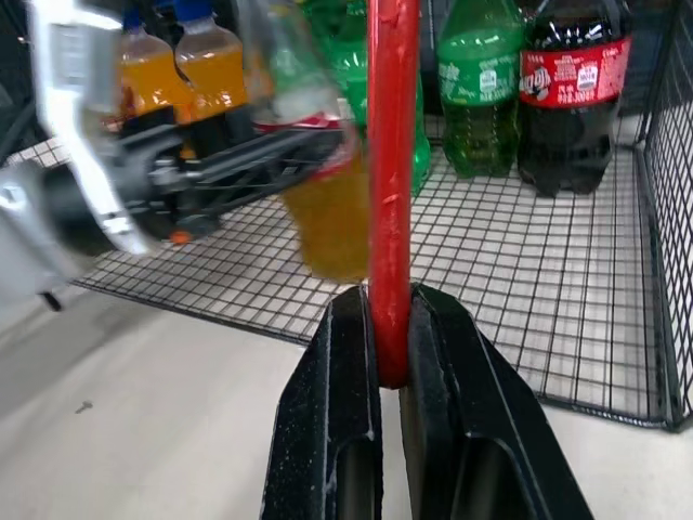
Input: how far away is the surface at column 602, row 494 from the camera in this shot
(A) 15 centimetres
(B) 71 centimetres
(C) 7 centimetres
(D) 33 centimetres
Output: (A) 15 centimetres
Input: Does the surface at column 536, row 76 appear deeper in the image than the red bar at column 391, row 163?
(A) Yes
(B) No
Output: (A) Yes
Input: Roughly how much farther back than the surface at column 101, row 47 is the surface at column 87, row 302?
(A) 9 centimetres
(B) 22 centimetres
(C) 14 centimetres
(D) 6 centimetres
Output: (C) 14 centimetres
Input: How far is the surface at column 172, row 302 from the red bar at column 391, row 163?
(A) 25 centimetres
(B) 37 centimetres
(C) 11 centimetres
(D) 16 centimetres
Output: (A) 25 centimetres
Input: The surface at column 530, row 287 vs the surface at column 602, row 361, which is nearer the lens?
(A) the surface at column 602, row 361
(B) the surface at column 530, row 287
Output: (A) the surface at column 602, row 361
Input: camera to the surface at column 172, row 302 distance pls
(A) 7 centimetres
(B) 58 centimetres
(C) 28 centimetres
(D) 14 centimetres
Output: (C) 28 centimetres
